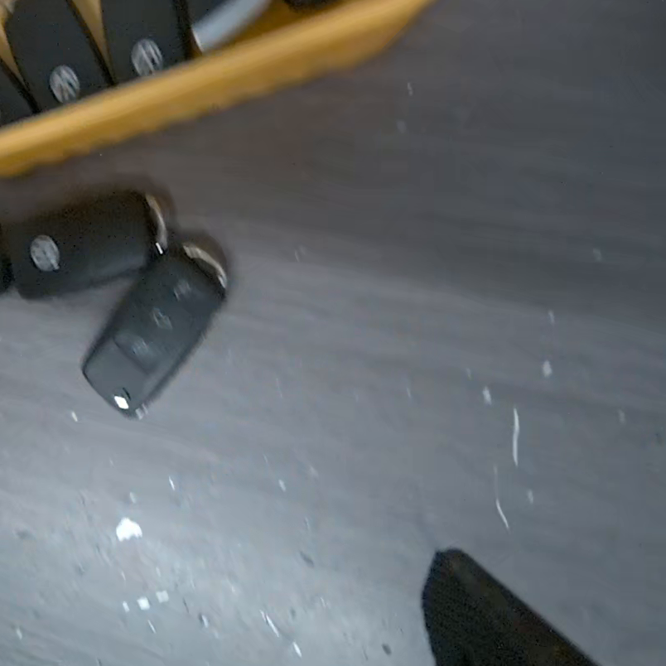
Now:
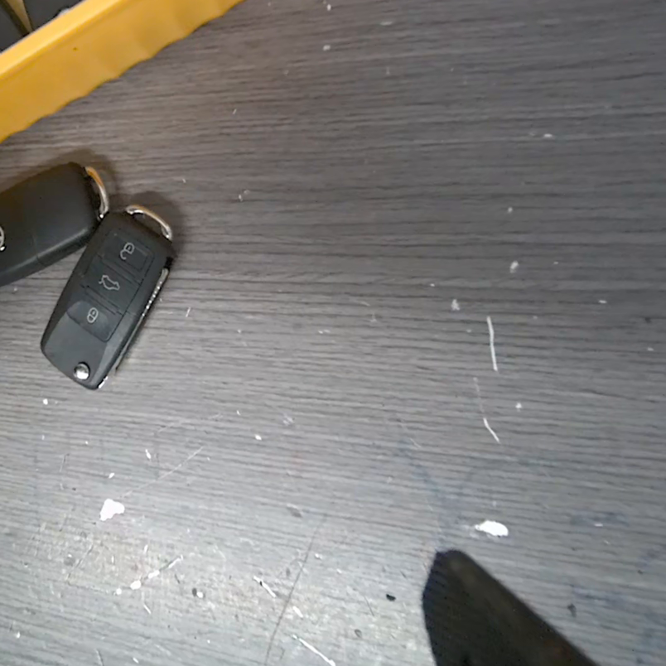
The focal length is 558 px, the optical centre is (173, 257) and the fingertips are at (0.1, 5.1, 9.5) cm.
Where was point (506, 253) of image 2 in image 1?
[541, 355]
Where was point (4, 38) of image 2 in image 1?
[78, 57]
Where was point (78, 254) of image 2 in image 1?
[129, 282]
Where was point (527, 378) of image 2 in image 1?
[542, 473]
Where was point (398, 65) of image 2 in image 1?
[469, 160]
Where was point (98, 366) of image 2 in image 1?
[137, 395]
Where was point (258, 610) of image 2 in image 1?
[259, 642]
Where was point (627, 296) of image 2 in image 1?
[644, 414]
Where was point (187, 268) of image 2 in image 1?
[235, 314]
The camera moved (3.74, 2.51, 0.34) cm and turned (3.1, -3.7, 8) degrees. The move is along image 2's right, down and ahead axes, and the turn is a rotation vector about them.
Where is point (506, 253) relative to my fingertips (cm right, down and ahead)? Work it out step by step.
Same point in image 1: (541, 355)
Lens distortion: small
Corrected for the turn = (541, 355) rotated by (-3.1, 3.7, -8) degrees = (612, 334)
Disparity in x = 612 - 506 = 106 px
Pixels from centre = 612 - 173 = 439 px
Depth = (focal length · move right - pixels from centre · move ahead) / disparity = (558 · 3.74 - 439 · 0.34) / 106 = (2086.92 - 149.26) / 106 = 1937.66 / 106 = 18.3 cm
Right of the camera = (x - centre x) · depth / focal length = (506 - 173) · 18.3 / 558 = 10.9 cm
Down from the camera = (y - centre y) · depth / focal length = (253 - 257) · 18.3 / 558 = -0.1 cm
From the fingertips = (right, down, depth) - fingertips = (10.9, -0.1, 18.3) - (0.1, 5.1, 9.5) = (10.8, -5.2, 8.8) cm
If I closed now, would that point be between the fingertips? no
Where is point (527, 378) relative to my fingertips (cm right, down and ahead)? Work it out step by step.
Same point in image 1: (542, 473)
Lens distortion: small
Corrected for the turn = (542, 473) rotated by (-3.1, 3.7, -8) degrees = (636, 460)
Disparity in x = 636 - 527 = 109 px
Pixels from centre = 636 - 173 = 463 px
Depth = (focal length · move right - pixels from centre · move ahead) / disparity = (558 · 3.74 - 463 · 0.34) / 109 = (2086.92 - 157.42) / 109 = 1929.5 / 109 = 17.7 cm
Right of the camera ≈ 11.3 cm
Down from the camera ≈ 3.6 cm
From the fingertips = (right, down, depth) - fingertips = (11.3, 3.6, 17.7) - (0.1, 5.1, 9.5) = (11.2, -1.5, 8.2) cm
If I closed now, would that point be between the fingertips? no
